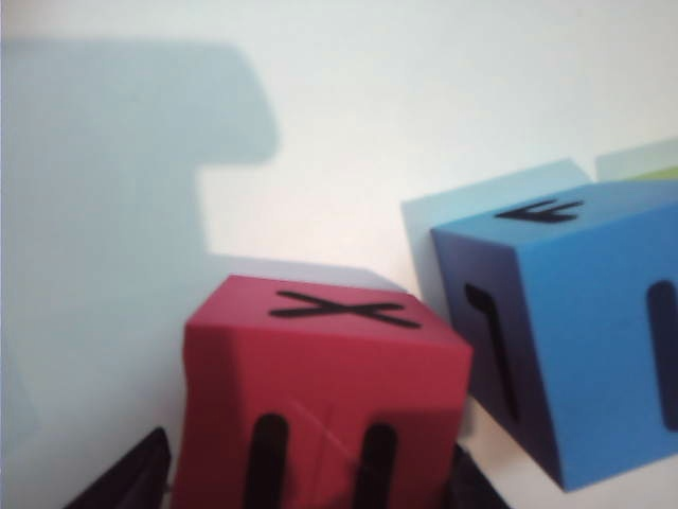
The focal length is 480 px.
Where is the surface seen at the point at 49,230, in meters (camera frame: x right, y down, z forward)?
(-0.074, -0.006, 0.120)

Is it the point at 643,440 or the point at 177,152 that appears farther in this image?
the point at 177,152

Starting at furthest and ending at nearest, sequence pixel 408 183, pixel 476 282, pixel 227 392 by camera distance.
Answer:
pixel 408 183, pixel 476 282, pixel 227 392

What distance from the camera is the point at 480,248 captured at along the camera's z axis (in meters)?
0.104

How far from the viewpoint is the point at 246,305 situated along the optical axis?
0.094 meters

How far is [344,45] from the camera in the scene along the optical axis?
0.408ft

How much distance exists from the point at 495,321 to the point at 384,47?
75 mm

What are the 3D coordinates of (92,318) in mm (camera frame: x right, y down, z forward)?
(-66, 16, 125)

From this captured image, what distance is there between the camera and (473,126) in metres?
0.132

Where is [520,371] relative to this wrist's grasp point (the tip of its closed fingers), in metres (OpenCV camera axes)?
(0.045, -0.014, 0.004)

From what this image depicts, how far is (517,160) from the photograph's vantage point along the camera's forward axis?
0.136 metres

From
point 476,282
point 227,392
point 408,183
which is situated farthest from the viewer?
point 408,183

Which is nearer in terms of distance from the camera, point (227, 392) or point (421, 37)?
point (227, 392)

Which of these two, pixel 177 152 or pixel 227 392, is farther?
pixel 177 152

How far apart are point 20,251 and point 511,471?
0.495 feet

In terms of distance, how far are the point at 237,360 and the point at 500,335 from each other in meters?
0.057

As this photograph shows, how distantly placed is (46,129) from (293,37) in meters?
0.065

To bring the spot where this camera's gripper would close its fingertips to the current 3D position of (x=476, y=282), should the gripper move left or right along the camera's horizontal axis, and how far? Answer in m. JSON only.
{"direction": "right", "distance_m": 0.039}

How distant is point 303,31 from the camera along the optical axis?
12.2cm

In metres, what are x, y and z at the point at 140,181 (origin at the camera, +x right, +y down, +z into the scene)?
(-0.052, -0.019, 0.122)

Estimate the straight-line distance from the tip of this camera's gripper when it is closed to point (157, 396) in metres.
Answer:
0.055

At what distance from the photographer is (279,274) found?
13.0 centimetres

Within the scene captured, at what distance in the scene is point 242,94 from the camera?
0.402 feet

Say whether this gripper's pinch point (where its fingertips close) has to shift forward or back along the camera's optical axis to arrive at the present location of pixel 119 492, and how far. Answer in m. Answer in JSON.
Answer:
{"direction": "back", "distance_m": 0.018}

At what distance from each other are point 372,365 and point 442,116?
0.256 feet

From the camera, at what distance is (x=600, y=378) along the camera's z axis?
91 mm

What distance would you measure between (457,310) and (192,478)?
77 millimetres
